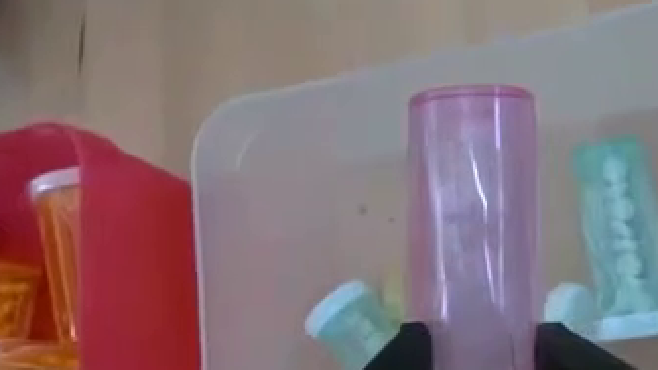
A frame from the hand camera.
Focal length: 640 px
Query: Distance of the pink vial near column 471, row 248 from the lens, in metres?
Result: 0.118 metres
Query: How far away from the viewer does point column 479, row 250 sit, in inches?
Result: 4.6 inches
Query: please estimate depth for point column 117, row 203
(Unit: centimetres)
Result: 24.0 centimetres
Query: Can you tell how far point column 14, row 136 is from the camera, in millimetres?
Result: 247 millimetres
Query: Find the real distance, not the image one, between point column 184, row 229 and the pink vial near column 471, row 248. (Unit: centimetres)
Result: 17.5 centimetres
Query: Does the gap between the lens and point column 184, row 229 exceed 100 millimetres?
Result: yes
